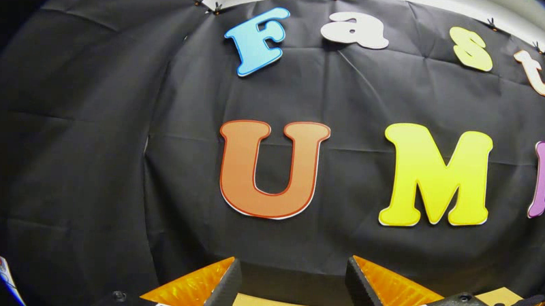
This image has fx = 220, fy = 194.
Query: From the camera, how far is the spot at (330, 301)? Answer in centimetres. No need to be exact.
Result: Roughly 50cm
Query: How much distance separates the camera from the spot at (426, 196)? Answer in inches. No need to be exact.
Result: Roughly 18in
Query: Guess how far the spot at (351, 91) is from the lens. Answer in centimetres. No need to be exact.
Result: Roughly 58cm
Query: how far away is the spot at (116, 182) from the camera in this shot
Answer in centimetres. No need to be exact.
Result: Roughly 53cm
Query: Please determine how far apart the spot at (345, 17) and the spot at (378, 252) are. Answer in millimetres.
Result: Roughly 893mm
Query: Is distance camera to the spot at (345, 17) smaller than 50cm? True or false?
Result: False
